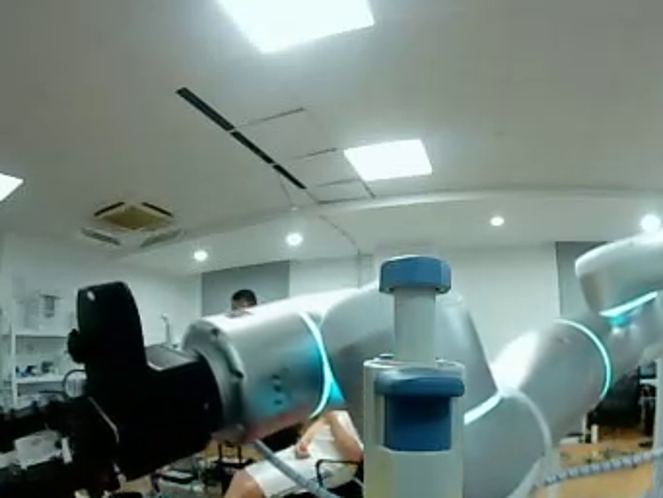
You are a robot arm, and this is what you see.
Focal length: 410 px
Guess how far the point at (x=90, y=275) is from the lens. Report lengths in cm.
474.9 cm.

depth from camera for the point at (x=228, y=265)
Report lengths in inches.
240.7 in.

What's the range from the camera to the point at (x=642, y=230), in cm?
398.5 cm.

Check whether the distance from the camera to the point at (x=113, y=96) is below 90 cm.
No.

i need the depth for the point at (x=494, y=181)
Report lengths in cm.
352.4 cm.

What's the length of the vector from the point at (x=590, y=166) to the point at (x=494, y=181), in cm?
88.1 cm.

